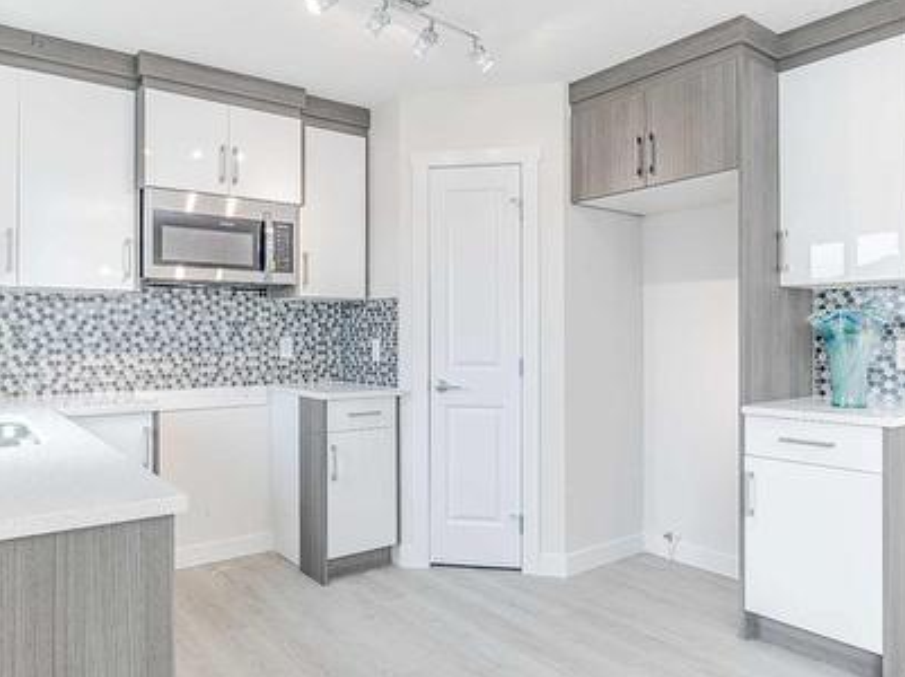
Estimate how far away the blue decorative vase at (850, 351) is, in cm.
248.2
